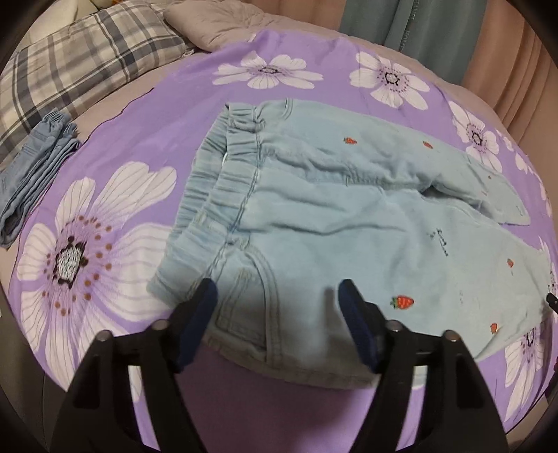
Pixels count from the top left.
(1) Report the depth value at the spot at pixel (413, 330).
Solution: 4.7 inches.
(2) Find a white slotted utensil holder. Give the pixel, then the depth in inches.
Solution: White slotted utensil holder not found.
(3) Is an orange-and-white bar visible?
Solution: No.
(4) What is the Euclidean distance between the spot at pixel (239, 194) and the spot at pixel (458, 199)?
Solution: 10.6 inches.
